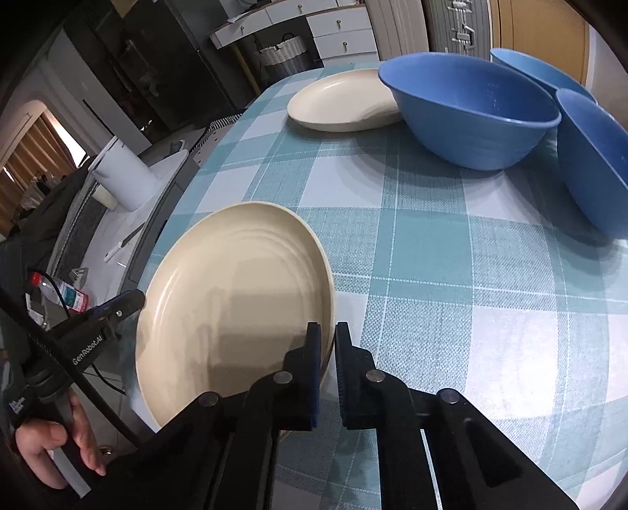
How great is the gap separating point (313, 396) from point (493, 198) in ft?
0.685

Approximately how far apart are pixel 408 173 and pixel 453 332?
0.147m

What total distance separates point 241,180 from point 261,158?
0.041 meters

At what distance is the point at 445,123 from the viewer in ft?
0.418

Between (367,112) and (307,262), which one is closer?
(307,262)

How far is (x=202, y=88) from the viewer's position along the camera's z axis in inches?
48.76

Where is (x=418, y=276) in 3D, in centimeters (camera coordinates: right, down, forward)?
(6.6, 0.3, 16.0)

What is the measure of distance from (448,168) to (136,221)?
2.381 feet

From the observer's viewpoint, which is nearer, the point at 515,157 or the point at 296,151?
the point at 515,157

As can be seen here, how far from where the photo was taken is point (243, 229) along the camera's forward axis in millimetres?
192

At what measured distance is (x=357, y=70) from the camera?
0.957 feet

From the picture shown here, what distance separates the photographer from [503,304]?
133mm

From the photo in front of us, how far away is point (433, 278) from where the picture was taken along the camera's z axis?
157 millimetres

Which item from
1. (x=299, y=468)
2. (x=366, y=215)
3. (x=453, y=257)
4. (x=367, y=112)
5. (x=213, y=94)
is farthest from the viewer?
(x=213, y=94)

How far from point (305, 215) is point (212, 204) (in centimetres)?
13.3

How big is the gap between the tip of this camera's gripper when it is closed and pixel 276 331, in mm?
37

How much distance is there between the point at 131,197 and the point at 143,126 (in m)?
2.216

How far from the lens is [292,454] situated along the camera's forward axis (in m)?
0.129

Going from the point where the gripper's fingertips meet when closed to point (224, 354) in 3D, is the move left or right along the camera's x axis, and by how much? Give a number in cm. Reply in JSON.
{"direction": "left", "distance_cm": 7.3}

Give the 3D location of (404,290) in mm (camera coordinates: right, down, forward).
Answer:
(54, 13, 159)

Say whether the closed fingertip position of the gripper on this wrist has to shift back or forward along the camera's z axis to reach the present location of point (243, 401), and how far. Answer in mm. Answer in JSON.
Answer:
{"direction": "back", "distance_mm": 62}

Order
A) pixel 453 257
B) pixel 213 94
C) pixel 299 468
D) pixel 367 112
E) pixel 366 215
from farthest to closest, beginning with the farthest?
pixel 213 94 → pixel 367 112 → pixel 366 215 → pixel 453 257 → pixel 299 468

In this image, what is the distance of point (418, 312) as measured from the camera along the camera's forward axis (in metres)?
0.150

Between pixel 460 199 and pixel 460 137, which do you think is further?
pixel 460 199

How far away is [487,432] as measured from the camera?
44mm

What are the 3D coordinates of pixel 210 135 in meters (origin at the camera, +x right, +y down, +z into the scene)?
(-0.852, -1.018, 1.441)

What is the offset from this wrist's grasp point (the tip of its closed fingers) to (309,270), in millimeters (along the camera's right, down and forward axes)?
(-11, -37, 24)
